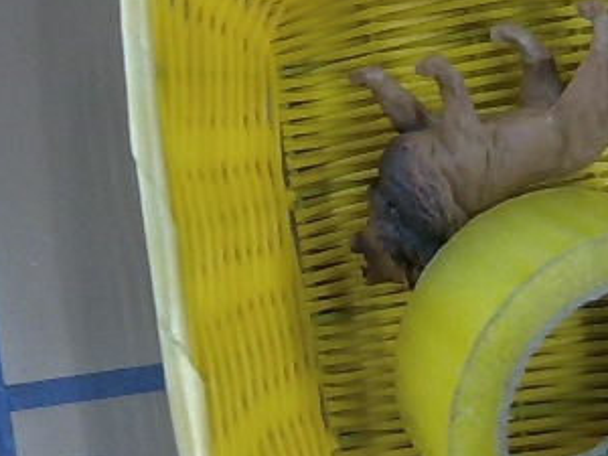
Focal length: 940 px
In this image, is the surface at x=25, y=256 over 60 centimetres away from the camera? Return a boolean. False
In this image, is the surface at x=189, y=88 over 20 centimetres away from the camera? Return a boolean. True
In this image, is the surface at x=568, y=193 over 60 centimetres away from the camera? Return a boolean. False
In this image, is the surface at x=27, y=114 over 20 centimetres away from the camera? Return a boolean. True
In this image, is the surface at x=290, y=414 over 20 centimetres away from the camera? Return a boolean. True
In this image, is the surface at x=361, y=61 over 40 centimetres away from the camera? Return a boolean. False
